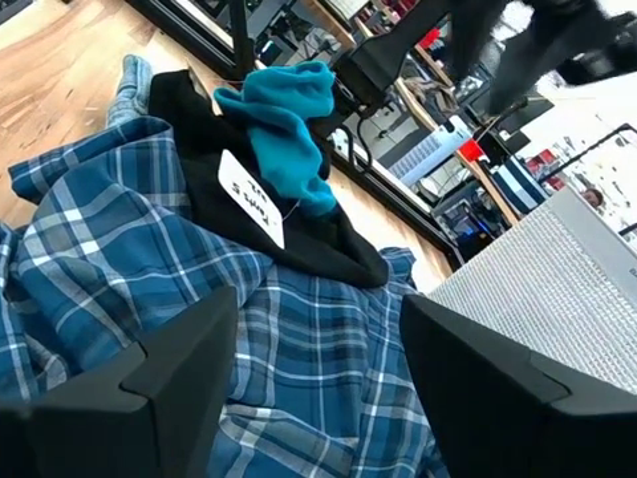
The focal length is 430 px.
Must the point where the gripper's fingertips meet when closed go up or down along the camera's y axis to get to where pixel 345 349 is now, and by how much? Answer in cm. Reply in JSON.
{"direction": "down", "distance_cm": 2.9}

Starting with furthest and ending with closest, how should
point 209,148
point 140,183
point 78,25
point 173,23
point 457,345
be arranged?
point 173,23 > point 78,25 > point 209,148 > point 140,183 > point 457,345

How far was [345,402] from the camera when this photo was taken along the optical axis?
0.564 feet

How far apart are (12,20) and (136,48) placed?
0.133m

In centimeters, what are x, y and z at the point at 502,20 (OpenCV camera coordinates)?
(10.8, -12.9, 26.5)

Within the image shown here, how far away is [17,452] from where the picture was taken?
32mm

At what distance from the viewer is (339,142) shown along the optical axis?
68.3 cm

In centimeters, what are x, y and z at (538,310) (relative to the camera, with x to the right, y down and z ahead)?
(18.2, 6.0, 37.9)

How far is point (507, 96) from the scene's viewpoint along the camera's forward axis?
27.1 centimetres

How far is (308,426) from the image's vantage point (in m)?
0.156

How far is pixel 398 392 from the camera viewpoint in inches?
7.34

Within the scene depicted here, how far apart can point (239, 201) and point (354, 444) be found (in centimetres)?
11.4

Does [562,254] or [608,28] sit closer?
[608,28]

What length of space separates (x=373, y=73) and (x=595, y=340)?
0.402 meters

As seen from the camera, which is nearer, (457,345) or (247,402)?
(457,345)

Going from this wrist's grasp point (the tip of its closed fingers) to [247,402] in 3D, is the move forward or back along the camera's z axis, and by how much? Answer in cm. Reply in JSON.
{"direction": "forward", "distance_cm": 4.3}

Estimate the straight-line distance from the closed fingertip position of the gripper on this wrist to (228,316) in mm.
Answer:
23

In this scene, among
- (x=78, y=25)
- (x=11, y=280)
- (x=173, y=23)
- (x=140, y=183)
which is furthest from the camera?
(x=173, y=23)

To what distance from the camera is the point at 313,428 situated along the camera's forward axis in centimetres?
15.8

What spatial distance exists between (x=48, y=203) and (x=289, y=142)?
0.487 ft

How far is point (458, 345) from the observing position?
8.2cm

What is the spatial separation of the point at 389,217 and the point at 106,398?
696 millimetres

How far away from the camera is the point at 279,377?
0.165 metres

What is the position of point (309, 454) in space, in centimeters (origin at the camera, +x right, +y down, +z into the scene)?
(-0.3, 7.7, 15.2)

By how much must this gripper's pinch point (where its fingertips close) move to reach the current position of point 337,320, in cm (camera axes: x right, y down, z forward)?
(0.9, 1.8, 8.3)

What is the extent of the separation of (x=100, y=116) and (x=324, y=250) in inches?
8.93
